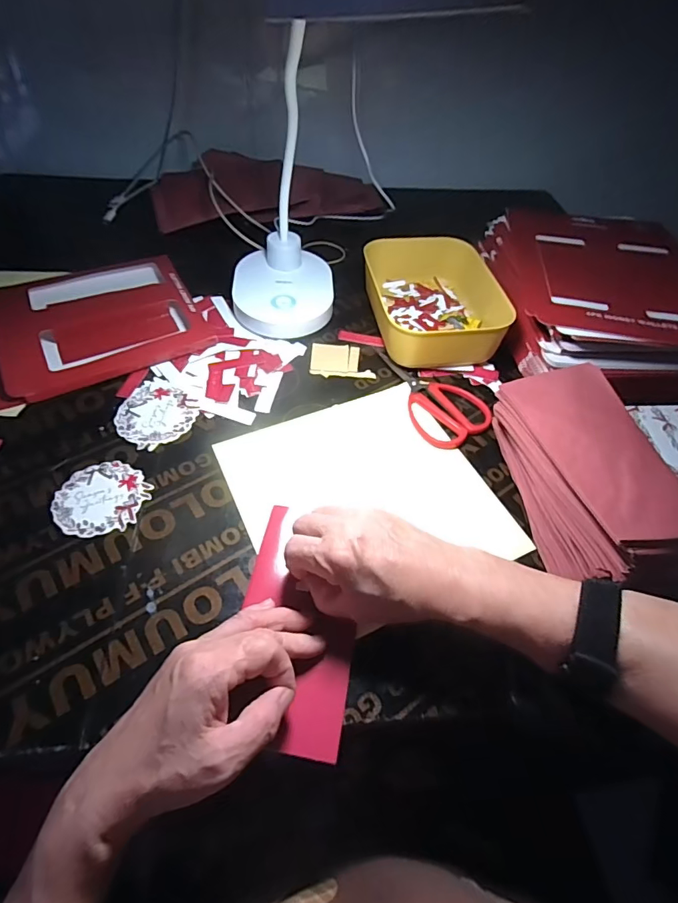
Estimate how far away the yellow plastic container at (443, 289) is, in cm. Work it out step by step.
Edges: (371, 306), (514, 307)
Real span ≈ 17.0 cm
Apparent span = √((514 - 371)² + (307 - 306)²) = 143 px
Focal length ≈ 470 px
Distance from the camera = focal length · real span / apparent span = 470 · 17.0 / 143 = 55.9 cm
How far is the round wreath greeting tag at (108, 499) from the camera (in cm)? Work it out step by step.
Edges: (52, 500), (150, 499)
Real span ≈ 8.4 cm
Apparent span = √((150 - 52)² + (500 - 499)²) = 98 px
Distance from the camera = focal length · real span / apparent span = 470 · 8.4 / 98 = 40.3 cm
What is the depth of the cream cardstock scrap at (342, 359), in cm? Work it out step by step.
Edges: (309, 371), (375, 374)
Real span ≈ 7.4 cm
Apparent span = √((375 - 309)² + (374 - 371)²) = 66 px
Distance from the camera = focal length · real span / apparent span = 470 · 7.4 / 66 = 52.7 cm
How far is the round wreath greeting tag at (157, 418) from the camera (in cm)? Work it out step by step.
Edges: (179, 389), (137, 449)
Real span ≈ 7.2 cm
Apparent span = √((179 - 137)² + (449 - 389)²) = 73 px
Distance from the camera = focal length · real span / apparent span = 470 · 7.2 / 73 = 46.4 cm
